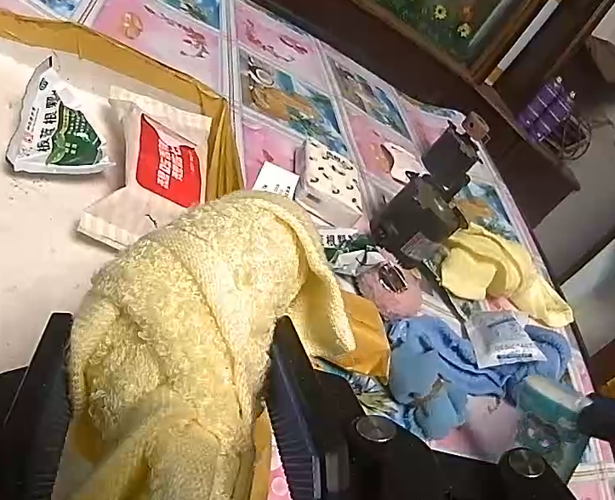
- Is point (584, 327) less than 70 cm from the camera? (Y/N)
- N.
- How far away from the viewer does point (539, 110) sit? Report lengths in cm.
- The camera is 161.0 cm from point (539, 110).
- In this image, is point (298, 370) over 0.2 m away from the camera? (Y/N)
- N.
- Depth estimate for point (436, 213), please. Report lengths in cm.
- Around 41.3 cm.
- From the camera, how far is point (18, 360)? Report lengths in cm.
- Point (18, 360) sits about 18.7 cm away.
